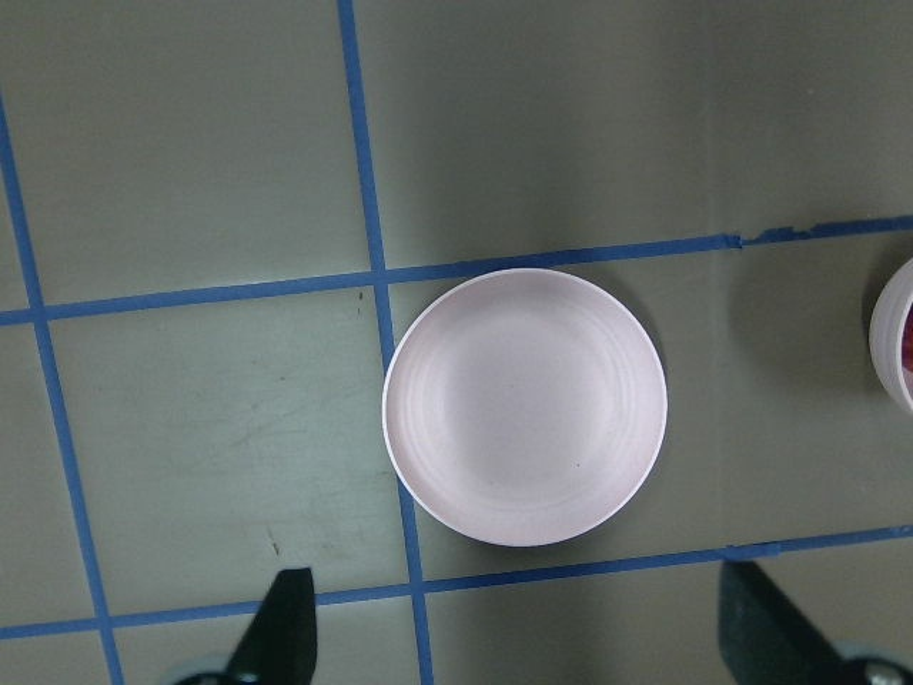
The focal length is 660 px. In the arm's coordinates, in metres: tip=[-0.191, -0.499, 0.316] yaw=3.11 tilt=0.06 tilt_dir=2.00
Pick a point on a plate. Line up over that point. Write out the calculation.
Plate: pixel (524, 386)
Going straight down, the gripper lands at: (465, 352)
Offset right in the picture ≈ 0.043 m
Offset up in the picture ≈ -0.025 m
Picture right, in the arm's axes = (cos(yaw), sin(yaw)) = (cos(3.11), sin(3.11)) = (-1.000, 0.032)
Picture up, in the arm's axes = (-sin(yaw), cos(yaw)) = (-0.032, -1.000)
Move = offset right · picture right + offset up · picture up = 0.043 · (-1.000, 0.032) + (-0.025) · (-0.032, -1.000) = (-0.042, 0.026) m
Target = tip + move = (-0.191, -0.499) + (-0.042, 0.026) = (-0.233, -0.473) m
Distance to move = √((-0.042)² + 0.026²) = 0.049 m
Lined up already (within 0.02 m)? 0.049 ≥ 0.02, so no
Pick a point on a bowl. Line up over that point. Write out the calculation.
Bowl: pixel (889, 328)
Going straight down, the gripper lands at: (465, 352)
Offset right in the picture ≈ 0.285 m
Offset up in the picture ≈ 0.020 m
Picture right, in the arm's axes = (cos(yaw), sin(yaw)) = (cos(3.11), sin(3.11)) = (-1.000, 0.032)
Picture up, in the arm's axes = (-sin(yaw), cos(yaw)) = (-0.032, -1.000)
Move = offset right · picture right + offset up · picture up = 0.285 · (-1.000, 0.032) + 0.020 · (-0.032, -1.000) = (-0.286, -0.011) m
Target = tip + move = (-0.191, -0.499) + (-0.286, -0.011) = (-0.477, -0.510) m
Distance to move = √((-0.286)² + (-0.011)²) = 0.286 m
Lined up already (within 0.02 m)? 0.286 ≥ 0.02, so no
